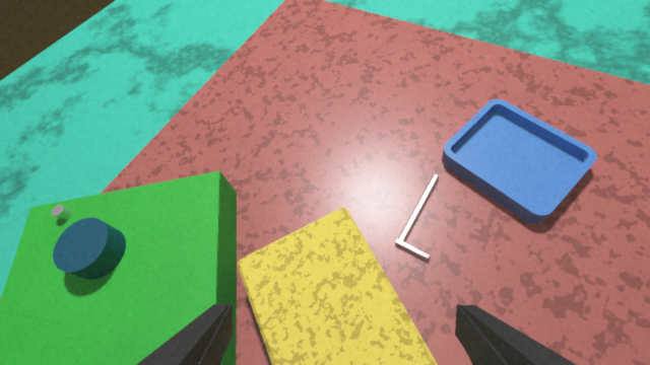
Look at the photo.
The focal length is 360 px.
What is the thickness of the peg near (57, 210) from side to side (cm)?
0.7

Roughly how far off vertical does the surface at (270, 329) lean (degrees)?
90

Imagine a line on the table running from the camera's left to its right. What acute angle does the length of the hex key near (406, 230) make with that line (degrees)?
58

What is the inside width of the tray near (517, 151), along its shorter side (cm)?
5.0

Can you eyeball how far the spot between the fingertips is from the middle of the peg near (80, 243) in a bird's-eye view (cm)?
15.0

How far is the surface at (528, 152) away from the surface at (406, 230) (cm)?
9.3

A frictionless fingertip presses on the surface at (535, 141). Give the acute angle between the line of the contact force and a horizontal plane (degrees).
89

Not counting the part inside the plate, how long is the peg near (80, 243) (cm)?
1.6

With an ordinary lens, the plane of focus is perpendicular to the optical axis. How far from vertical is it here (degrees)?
60

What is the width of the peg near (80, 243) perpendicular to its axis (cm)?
3.1

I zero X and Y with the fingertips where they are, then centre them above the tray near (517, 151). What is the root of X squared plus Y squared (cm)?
14.4

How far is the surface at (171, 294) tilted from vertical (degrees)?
90

